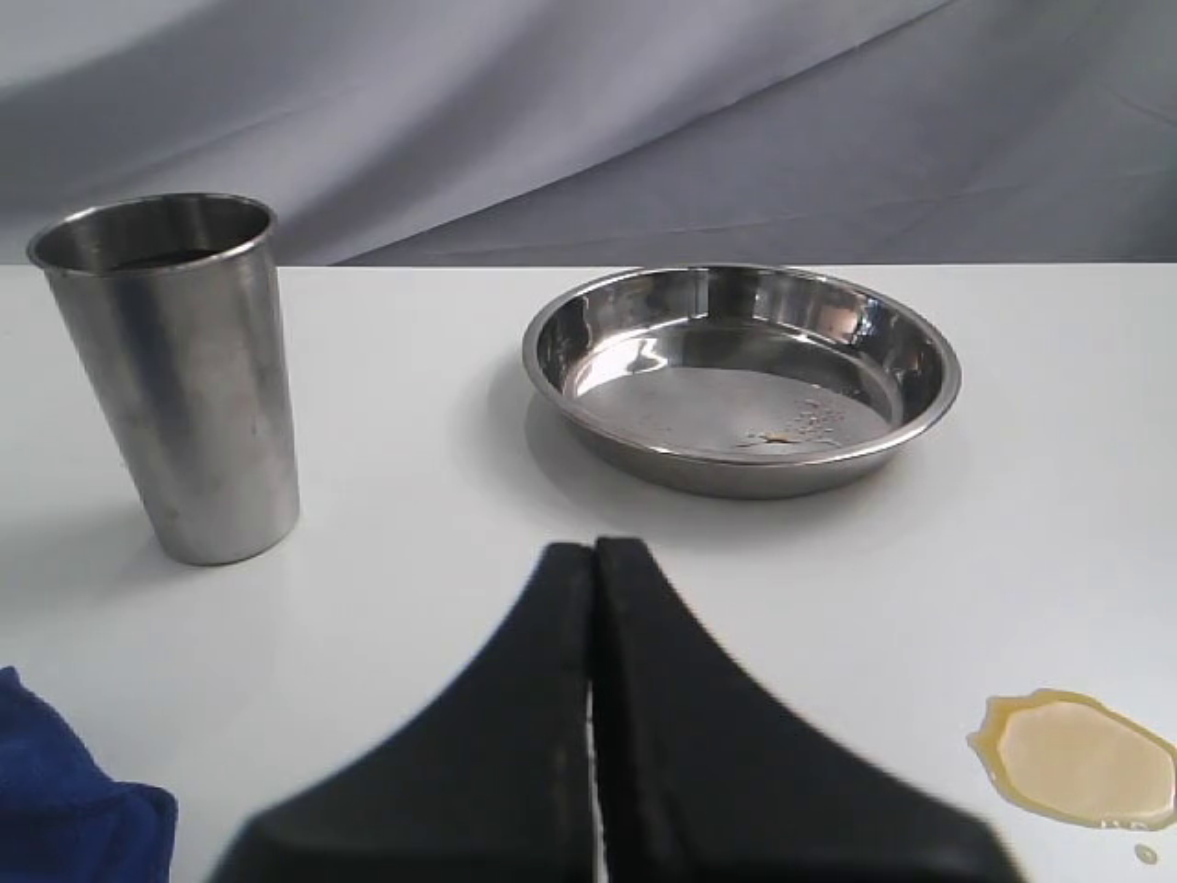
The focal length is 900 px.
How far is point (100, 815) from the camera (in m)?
0.270
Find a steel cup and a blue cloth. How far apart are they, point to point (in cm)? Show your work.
Steel cup: pixel (177, 376), depth ≈ 33.5 cm
Blue cloth: pixel (65, 802), depth ≈ 26.5 cm
Difference in the image plane ≈ 12.6 cm
Depth difference = 33.5 − 26.5 = 7.0 cm
Straight-line distance = √(difference in the image plane² + depth difference²) = √(12.6² + 7.0²) = 14.4 cm
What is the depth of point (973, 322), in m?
0.583
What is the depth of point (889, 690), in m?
0.337
